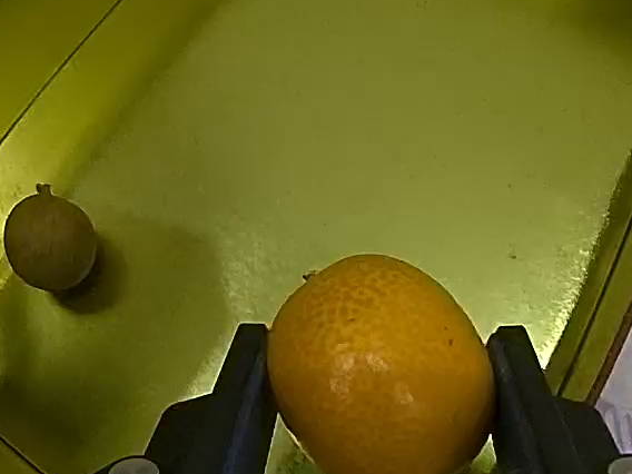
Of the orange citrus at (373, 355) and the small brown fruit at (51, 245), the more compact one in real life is the small brown fruit.
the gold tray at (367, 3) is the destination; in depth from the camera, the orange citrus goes farther
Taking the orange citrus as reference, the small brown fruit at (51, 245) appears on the left side in the photo.
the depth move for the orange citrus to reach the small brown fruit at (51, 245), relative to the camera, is farther
